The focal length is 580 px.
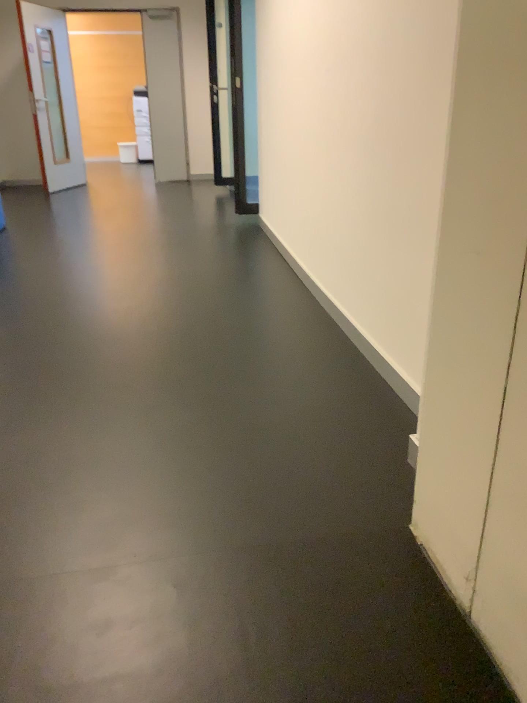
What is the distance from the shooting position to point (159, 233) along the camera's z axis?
4.59 meters

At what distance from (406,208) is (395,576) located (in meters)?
1.10

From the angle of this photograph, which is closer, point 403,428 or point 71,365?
point 403,428

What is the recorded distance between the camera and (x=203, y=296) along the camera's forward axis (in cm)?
311

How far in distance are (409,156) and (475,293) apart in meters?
0.91

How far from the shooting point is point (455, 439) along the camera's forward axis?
1.13 metres

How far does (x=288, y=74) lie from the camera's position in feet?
11.1

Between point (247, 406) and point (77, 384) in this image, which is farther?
point (77, 384)

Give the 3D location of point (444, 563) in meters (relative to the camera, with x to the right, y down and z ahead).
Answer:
(0.38, 0.46, 1.22)

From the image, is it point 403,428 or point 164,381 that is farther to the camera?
point 164,381

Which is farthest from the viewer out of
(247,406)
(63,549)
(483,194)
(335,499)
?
(247,406)

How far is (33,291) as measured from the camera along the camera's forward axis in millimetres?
3248

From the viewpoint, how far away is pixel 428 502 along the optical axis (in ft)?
4.21

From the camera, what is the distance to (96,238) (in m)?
4.47

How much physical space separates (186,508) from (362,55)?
1.70 meters

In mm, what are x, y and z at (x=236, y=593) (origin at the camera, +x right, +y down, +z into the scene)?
(-55, 521, 1220)

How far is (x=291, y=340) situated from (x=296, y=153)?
1.31 metres

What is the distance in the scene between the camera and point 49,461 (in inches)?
66.6

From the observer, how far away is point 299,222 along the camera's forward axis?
10.9 ft

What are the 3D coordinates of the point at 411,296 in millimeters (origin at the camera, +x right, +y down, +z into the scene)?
(476, -151, 1863)

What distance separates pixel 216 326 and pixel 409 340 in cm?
104

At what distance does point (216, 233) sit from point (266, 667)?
12.4 ft

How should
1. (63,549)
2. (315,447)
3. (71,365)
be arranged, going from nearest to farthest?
(63,549) < (315,447) < (71,365)
